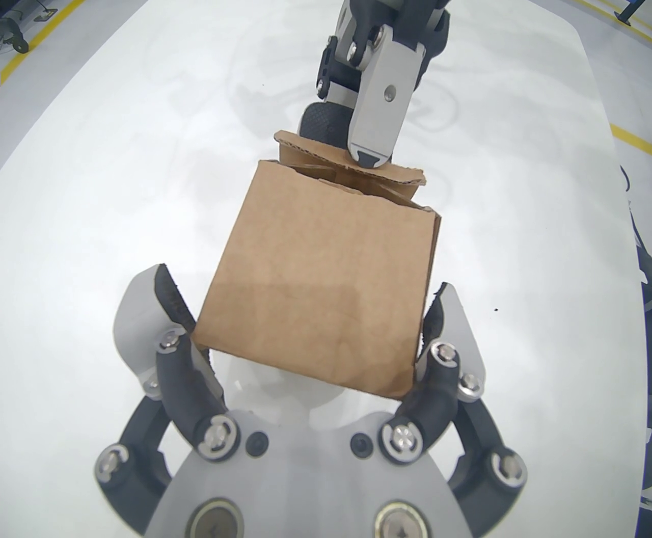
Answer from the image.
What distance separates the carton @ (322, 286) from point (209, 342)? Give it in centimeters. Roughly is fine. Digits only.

4

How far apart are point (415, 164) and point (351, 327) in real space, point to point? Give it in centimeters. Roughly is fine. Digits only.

19

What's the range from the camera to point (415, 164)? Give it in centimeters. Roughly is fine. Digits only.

22

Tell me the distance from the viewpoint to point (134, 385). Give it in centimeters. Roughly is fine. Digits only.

14

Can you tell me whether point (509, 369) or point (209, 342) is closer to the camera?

point (209, 342)

